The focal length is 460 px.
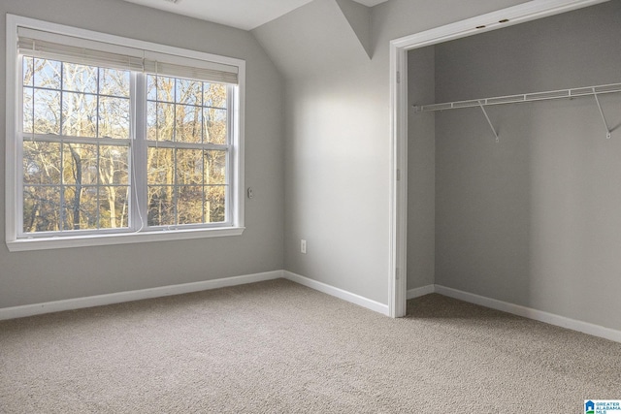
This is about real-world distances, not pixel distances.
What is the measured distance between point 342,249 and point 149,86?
217cm

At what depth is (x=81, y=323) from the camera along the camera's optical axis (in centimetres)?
329

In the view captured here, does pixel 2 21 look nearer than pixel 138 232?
Yes

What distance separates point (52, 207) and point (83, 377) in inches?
64.6

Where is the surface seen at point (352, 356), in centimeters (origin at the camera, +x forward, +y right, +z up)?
(278, 25, -89)

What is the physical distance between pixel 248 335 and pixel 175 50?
2.49 m

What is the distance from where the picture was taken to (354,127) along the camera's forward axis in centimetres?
392

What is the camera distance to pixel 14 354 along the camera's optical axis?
2.72 metres

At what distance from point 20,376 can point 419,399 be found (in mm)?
2057

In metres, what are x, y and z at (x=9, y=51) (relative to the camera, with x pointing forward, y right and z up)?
(3.28, -2.13, 1.10)

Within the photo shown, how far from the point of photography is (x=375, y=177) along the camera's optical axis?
3.73 m

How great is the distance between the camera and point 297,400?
223 cm

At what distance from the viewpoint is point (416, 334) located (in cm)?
317

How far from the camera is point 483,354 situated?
111 inches

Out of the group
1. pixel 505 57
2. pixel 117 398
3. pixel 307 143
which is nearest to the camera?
pixel 117 398

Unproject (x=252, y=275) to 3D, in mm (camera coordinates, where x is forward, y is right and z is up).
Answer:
(4586, -570, -680)

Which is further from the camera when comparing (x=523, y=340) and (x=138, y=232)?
(x=138, y=232)

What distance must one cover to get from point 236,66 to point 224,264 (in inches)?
73.7

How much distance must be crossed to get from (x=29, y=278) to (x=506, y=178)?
3.73 m

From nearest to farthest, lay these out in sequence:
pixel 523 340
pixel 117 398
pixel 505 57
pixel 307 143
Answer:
pixel 117 398
pixel 523 340
pixel 505 57
pixel 307 143

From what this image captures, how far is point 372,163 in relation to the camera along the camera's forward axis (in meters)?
3.76

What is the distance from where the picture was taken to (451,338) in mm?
3092

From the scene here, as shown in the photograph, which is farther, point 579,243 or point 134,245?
point 134,245
